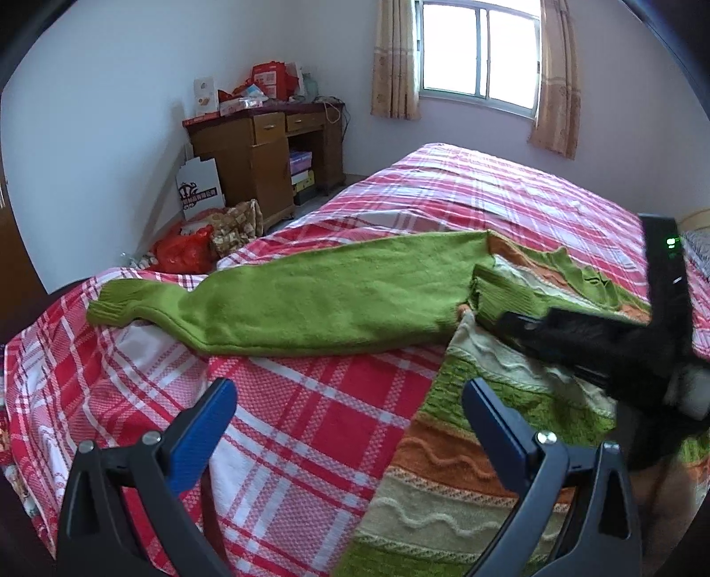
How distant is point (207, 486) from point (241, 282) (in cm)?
18.6

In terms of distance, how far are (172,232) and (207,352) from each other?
1.620 m

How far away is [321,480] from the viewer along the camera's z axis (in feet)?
0.432

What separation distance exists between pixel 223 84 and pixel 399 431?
2.261 metres

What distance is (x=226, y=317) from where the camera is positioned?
0.209 metres

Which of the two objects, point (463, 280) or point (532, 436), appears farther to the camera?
point (463, 280)

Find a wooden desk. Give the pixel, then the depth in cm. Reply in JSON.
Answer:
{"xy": [266, 150], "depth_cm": 135.1}

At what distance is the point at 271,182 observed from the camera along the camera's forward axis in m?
1.499

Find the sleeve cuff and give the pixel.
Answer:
(106,306)

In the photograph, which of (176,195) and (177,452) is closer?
(177,452)

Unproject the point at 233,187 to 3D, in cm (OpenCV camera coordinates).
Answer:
(-69.6, -70.6, 146.4)

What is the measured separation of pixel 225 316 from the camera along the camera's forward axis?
0.690ft

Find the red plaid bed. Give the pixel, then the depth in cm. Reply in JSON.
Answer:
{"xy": [310, 421], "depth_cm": 15.7}

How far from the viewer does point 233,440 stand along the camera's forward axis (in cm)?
14.1

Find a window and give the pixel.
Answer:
(479,48)

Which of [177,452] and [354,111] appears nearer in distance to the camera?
[177,452]

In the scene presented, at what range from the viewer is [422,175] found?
0.586 meters

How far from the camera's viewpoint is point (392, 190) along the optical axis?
48.1 centimetres

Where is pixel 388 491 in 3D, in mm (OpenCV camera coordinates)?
(22, 102, 119)

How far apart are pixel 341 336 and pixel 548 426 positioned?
167 millimetres

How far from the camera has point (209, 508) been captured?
109mm
